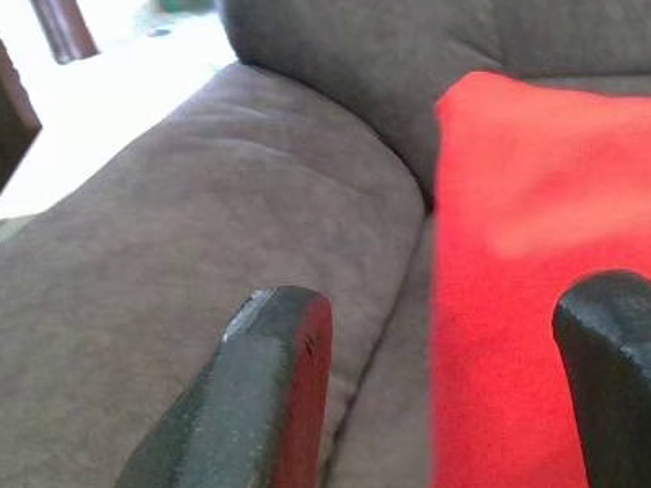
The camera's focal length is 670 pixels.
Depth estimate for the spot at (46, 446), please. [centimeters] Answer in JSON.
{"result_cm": 34.7}

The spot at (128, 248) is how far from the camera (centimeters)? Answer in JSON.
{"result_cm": 46.1}

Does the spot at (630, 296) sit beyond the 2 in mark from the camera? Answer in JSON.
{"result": true}

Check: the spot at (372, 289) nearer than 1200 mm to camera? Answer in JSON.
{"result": true}

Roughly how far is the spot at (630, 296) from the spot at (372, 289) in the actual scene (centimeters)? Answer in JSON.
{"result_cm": 46.1}

